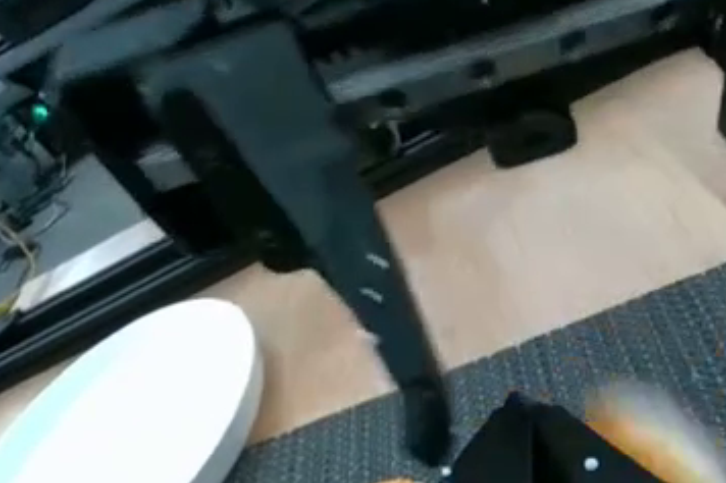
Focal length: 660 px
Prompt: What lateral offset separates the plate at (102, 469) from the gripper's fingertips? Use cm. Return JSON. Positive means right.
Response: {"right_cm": -20.7}

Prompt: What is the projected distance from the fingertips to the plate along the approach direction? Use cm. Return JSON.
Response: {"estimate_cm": 21.1}

